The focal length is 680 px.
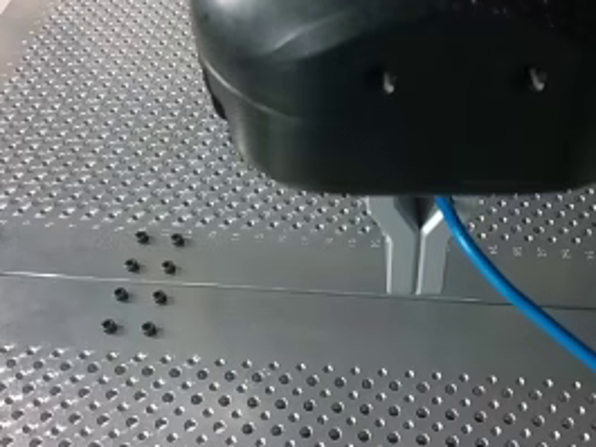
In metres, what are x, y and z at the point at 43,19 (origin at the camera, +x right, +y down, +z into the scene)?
(-0.290, -0.235, 0.832)

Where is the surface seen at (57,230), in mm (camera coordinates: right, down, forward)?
(-203, 6, 605)

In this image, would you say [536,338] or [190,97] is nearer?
[536,338]

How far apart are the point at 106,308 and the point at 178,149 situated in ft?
0.62

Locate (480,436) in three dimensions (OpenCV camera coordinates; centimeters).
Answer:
(12.4, 14.6, 45.3)

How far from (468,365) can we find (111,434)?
25.5cm

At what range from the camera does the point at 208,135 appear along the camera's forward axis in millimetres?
680

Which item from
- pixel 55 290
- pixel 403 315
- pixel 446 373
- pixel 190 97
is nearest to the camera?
pixel 446 373

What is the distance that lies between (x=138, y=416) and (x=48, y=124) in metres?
0.35

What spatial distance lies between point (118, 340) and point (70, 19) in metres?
0.46

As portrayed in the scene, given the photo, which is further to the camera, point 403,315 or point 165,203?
point 165,203

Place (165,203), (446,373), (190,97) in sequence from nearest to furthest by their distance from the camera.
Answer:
(446,373), (165,203), (190,97)

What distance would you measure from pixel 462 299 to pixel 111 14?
21.62 inches

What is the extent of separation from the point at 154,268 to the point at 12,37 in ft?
1.30

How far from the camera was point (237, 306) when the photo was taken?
21.18 inches

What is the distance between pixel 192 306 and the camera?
0.54 meters

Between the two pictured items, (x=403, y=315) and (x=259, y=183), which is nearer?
(x=403, y=315)

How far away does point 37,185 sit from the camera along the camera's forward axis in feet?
2.11

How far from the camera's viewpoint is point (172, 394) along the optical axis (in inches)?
19.32

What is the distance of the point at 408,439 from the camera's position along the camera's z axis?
1.495ft

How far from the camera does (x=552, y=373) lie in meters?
0.48

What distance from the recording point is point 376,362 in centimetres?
49.6

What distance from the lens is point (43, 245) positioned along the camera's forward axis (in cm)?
59.3
